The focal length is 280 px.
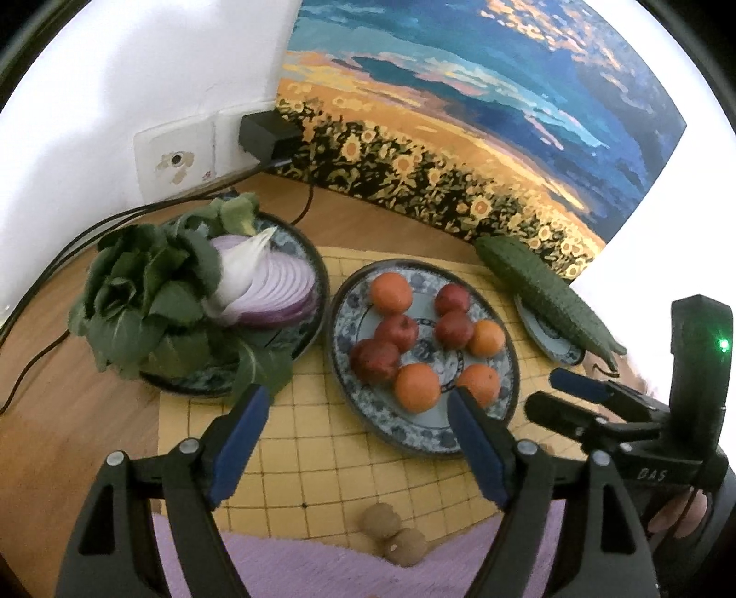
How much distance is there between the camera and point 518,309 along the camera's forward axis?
0.937ft

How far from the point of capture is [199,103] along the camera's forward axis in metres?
0.189

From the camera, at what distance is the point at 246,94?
22.0 cm

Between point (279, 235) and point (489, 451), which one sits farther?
point (279, 235)

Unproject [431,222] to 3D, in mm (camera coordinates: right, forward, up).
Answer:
(98, 344, 118)

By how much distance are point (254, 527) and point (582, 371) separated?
0.406m

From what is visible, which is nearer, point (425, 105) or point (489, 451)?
point (489, 451)

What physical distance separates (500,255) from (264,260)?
232mm

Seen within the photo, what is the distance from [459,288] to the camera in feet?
0.768

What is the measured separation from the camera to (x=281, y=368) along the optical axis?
0.530 feet

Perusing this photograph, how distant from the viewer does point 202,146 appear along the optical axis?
9.02 inches

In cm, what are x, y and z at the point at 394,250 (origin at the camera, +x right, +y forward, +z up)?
(4.3, 29.9, 6.9)

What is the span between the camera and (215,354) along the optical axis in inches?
6.51

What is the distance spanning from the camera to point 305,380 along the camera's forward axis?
18.8 cm

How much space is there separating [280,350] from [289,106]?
0.272 m

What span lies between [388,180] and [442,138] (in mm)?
84

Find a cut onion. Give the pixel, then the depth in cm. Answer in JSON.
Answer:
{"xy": [271, 290], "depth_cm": 15.8}
